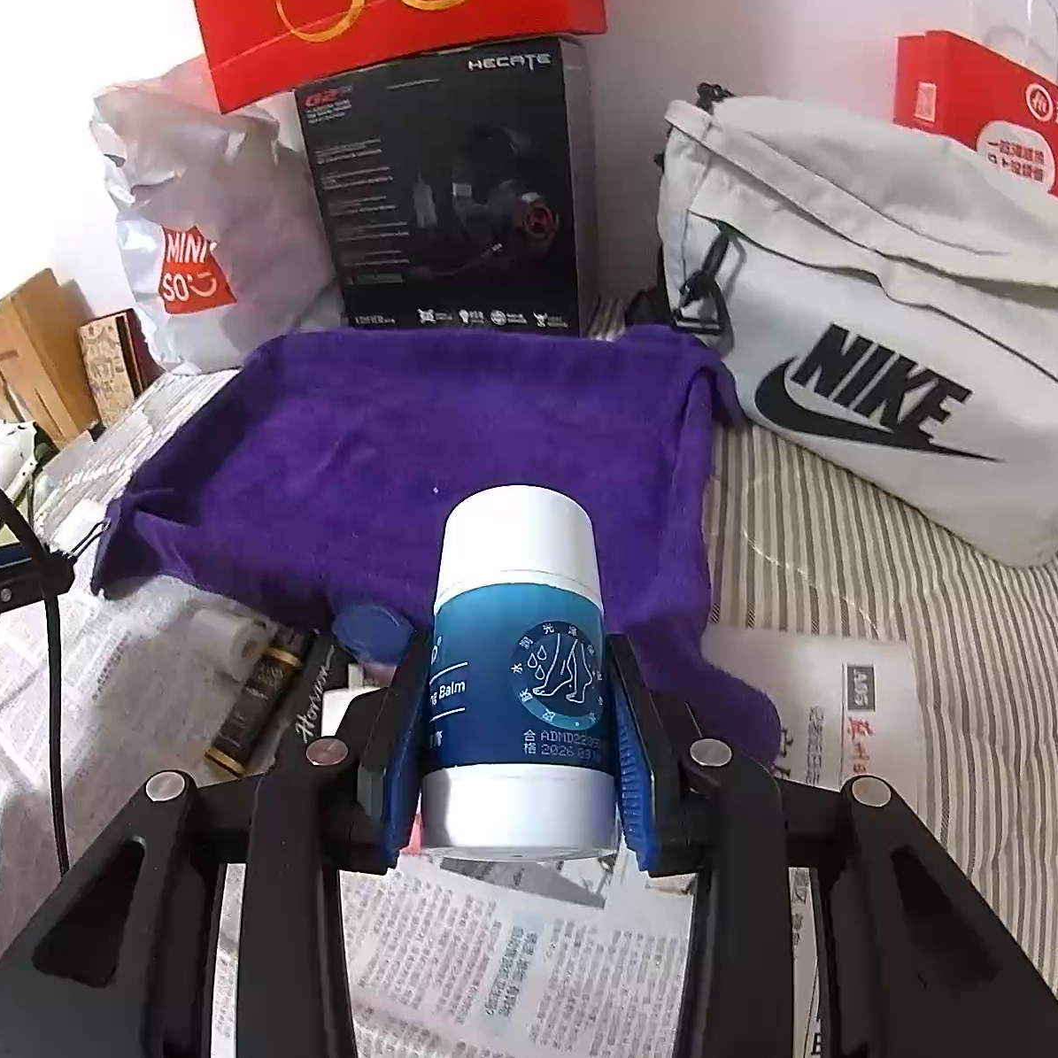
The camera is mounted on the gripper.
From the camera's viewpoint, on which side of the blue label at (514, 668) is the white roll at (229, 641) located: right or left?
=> Left.
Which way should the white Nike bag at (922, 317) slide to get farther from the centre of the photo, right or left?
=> Right.
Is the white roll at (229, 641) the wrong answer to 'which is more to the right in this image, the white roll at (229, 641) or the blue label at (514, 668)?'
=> Yes.
